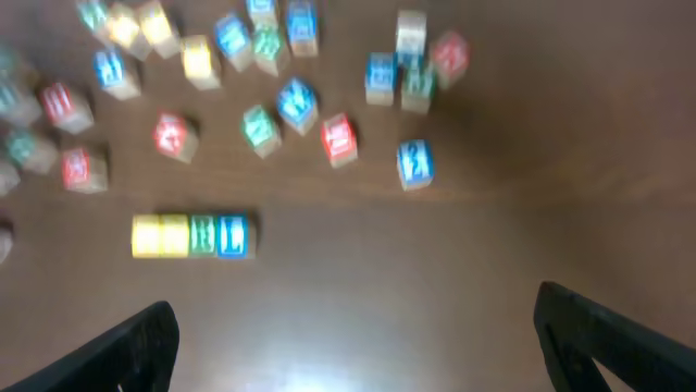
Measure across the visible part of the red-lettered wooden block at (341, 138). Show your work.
Actual size ~ 3.4 cm
Edges: (324, 147), (355, 133)
Size in the image = sqrt((355 - 324)**2 + (147 - 133)**2) = 34 px
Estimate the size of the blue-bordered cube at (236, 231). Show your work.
Actual size ~ 4.3 cm
Edges: (236, 215), (236, 258)
Size in the image = 258 - 215 = 43 px
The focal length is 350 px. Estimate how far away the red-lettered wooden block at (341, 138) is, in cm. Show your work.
Depth = focal length * actual size / size in the image = 350 * 3.4 / 34 = 35.0 cm
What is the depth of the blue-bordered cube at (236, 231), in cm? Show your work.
Depth = focal length * actual size / size in the image = 350 * 4.3 / 43 = 35.0 cm
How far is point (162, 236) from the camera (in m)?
0.36
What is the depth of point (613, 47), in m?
0.39
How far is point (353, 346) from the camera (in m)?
0.35
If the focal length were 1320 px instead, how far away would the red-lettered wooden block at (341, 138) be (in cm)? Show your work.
Depth = focal length * actual size / size in the image = 1320 * 3.4 / 34 = 132.0 cm
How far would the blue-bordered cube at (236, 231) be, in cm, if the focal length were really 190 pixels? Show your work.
Depth = focal length * actual size / size in the image = 190 * 4.3 / 43 = 19.0 cm
